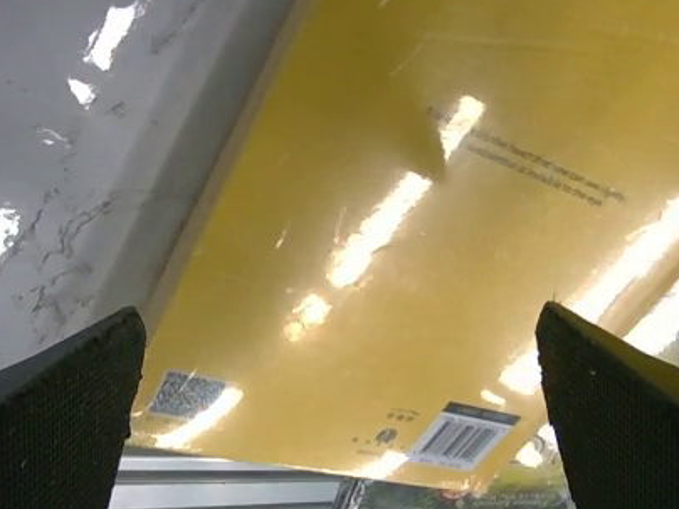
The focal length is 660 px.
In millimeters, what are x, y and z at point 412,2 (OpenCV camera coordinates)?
(16, -53, 138)

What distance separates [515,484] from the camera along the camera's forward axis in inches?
11.17

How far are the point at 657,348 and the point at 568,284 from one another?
0.242 feet

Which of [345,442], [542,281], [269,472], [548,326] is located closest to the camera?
[548,326]

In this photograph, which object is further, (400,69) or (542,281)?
(542,281)

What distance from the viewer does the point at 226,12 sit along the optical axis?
147mm

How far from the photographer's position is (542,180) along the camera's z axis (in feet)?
0.57

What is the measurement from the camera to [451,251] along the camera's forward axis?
0.18m

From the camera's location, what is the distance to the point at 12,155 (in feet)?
0.50

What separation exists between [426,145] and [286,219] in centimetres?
3.9

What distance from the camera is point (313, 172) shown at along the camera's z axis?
0.518 feet

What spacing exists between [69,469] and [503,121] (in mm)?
120

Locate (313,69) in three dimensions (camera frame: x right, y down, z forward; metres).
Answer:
(-0.006, -0.040, 0.143)

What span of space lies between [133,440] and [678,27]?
0.19m

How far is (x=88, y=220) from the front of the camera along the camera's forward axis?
0.568 ft

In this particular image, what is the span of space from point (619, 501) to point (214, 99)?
0.12 m

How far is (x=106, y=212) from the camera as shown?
0.17 meters

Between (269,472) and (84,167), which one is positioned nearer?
(84,167)

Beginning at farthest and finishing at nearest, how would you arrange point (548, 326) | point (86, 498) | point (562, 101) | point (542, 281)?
point (542, 281), point (562, 101), point (548, 326), point (86, 498)

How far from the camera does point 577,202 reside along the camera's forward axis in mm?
180

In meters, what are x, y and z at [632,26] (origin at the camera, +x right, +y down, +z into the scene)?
(0.069, -0.054, 0.152)
